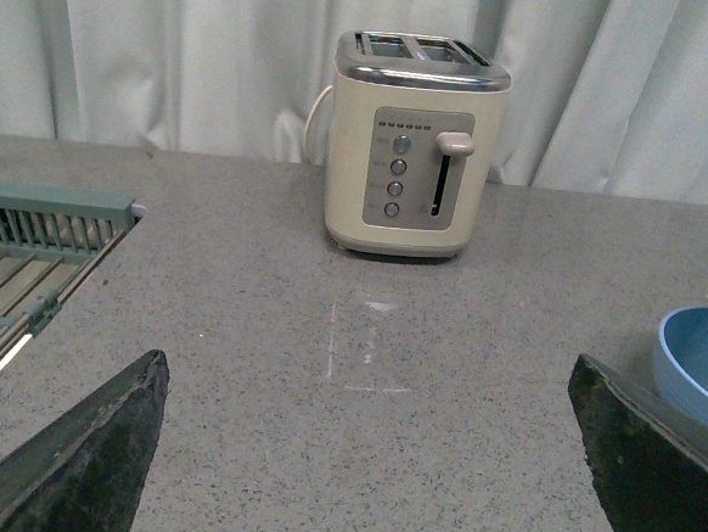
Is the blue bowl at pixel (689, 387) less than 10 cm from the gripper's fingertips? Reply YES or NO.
NO
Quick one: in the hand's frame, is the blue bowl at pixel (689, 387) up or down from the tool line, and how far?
down: 14.3 cm
